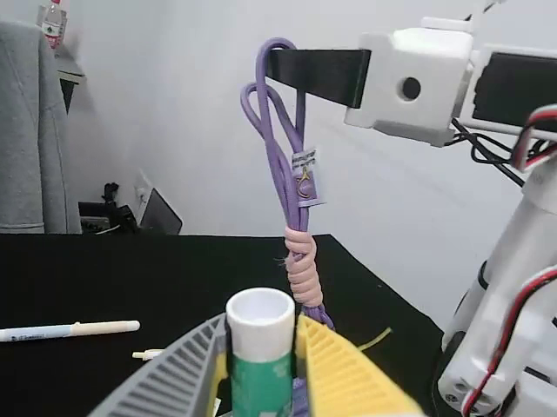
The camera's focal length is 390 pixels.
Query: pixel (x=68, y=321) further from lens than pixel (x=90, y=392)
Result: Yep
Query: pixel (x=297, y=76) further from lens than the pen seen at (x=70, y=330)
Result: Nope
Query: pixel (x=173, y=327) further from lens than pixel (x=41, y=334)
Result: Yep
